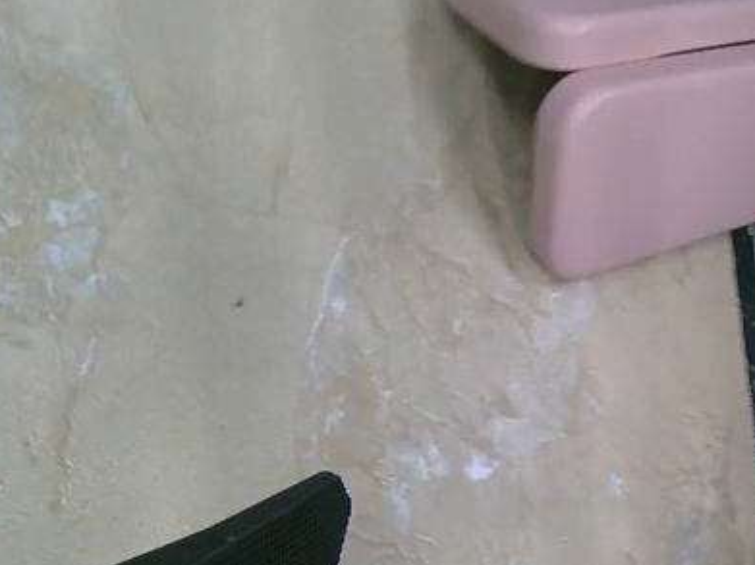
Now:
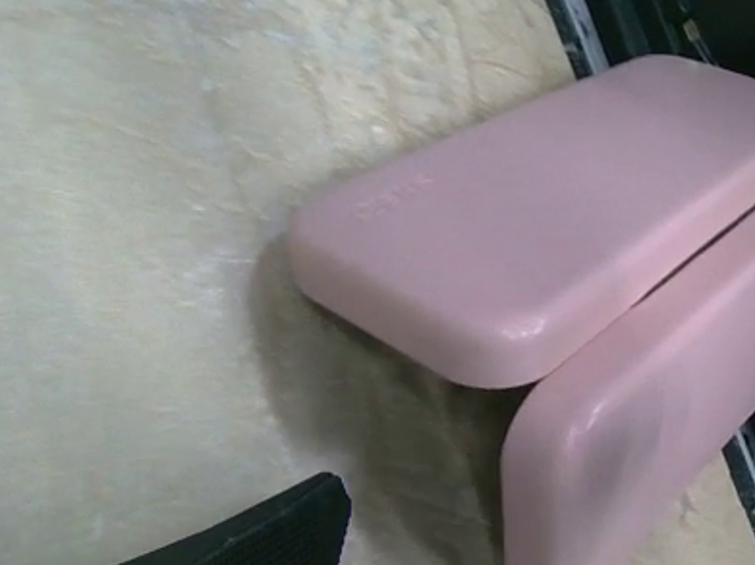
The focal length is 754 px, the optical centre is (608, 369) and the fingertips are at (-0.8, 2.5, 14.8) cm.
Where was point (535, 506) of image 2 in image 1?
[550, 165]
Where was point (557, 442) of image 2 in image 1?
[569, 106]
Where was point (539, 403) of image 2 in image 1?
[565, 85]
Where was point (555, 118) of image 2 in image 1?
out of view
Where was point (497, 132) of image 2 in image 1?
out of view
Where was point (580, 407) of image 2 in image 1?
[594, 89]
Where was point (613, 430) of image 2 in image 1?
[613, 123]
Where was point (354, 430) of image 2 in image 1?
[457, 110]
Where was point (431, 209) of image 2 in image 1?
out of view
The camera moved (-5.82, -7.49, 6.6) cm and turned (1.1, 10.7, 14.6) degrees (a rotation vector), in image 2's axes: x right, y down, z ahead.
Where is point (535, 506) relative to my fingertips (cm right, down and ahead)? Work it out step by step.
In image 1: (550, 165)
Lens distortion: small
Without the rotation = (550, 165) rotated by (-1.1, -10.7, -14.6) degrees = (356, 213)
Disparity in y = 213 - 506 = -293 px
Pixels from centre = 213 - 369 = -156 px
Depth = (focal length · move down - pixels from centre · move ahead) / disparity = (754 · (-7.49) - (-156) · 6.6) / (-293) = (-5647.46 - (-1029.6)) / (-293) = -4617.86 / (-293) = 15.8 cm
Right of the camera = (x - centre x) · depth / focal length = (535 - 608) · 15.8 / 754 = -1.5 cm
Down from the camera = (y - centre y) · depth / focal length = (506 - 369) · 15.8 / 754 = 2.9 cm
From the fingertips = (right, down, depth) - fingertips = (-1.5, 2.9, 15.8) - (-0.8, 2.5, 14.8) = (-0.7, 0.4, 1.0) cm
Between the fingers? yes
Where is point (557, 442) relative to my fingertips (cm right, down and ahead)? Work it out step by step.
In image 1: (569, 106)
Lens distortion: small
Without the rotation = (569, 106) rotated by (-1.1, -10.7, -14.6) degrees = (361, 150)
Disparity in y = 150 - 442 = -292 px
Pixels from centre = 150 - 369 = -219 px
Depth = (focal length · move down - pixels from centre · move ahead) / disparity = (754 · (-7.49) - (-219) · 6.6) / (-292) = (-5647.46 - (-1445.4)) / (-292) = -4202.06 / (-292) = 14.4 cm
Right of the camera = (x - centre x) · depth / focal length = (557 - 608) · 14.4 / 754 = -1.0 cm
Down from the camera = (y - centre y) · depth / focal length = (442 - 369) · 14.4 / 754 = 1.4 cm
From the fingertips = (right, down, depth) - fingertips = (-1.0, 1.4, 14.4) - (-0.8, 2.5, 14.8) = (-0.2, -1.1, -0.4) cm
Between the fingers? maybe
